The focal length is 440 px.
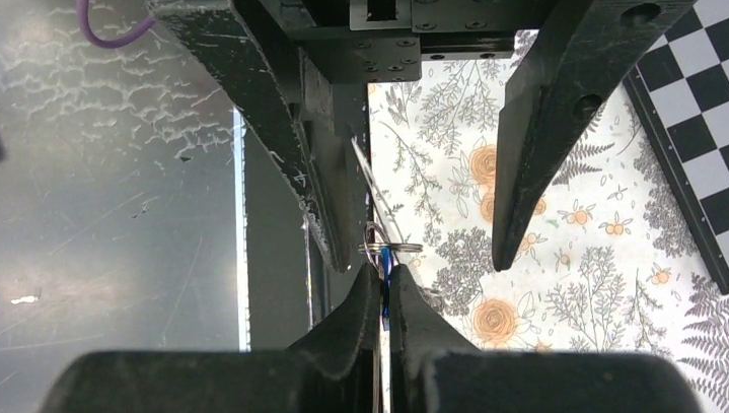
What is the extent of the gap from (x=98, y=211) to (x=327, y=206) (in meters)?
0.37

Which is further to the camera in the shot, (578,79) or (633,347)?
(633,347)

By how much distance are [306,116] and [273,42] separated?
26mm

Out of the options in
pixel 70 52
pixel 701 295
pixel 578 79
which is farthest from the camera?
pixel 70 52

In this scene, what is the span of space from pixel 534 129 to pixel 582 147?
1.078 ft

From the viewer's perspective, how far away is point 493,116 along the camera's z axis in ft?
1.36

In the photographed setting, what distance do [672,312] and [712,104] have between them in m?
0.19

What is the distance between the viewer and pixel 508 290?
1.323 ft

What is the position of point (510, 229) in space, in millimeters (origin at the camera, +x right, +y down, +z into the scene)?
(52, 8, 154)

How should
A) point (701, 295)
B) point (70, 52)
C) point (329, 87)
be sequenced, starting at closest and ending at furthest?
1. point (329, 87)
2. point (701, 295)
3. point (70, 52)

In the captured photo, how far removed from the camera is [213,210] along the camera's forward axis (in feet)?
1.41

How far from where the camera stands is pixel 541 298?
15.76 inches

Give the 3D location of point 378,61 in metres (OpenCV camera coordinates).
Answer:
(0.005, -0.052, 0.160)

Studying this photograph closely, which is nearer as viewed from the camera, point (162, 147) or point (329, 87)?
point (329, 87)

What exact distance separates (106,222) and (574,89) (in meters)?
0.45

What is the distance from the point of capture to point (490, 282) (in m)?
0.41

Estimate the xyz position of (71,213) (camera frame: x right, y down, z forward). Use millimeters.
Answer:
(-287, 7, 443)

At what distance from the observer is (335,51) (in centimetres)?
15.2

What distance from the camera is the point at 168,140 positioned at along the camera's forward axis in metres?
0.44

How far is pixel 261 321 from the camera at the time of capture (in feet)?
1.38

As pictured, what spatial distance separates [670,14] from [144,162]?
0.45 meters

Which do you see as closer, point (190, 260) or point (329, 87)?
point (329, 87)

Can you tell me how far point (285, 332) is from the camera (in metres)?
0.42
